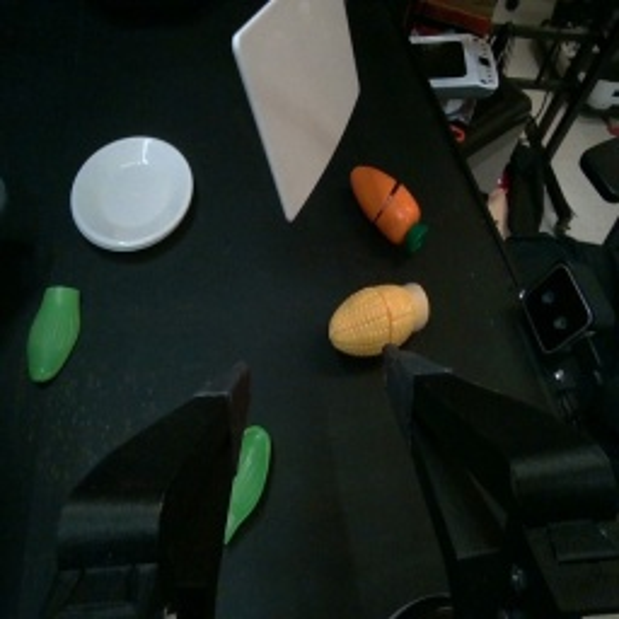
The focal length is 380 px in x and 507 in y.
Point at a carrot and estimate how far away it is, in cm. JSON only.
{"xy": [388, 204], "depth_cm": 33.5}
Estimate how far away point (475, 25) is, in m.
0.990
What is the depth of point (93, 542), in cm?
6.8
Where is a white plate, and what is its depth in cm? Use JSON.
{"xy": [131, 192], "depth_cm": 33.9}
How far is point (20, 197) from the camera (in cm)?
33.2
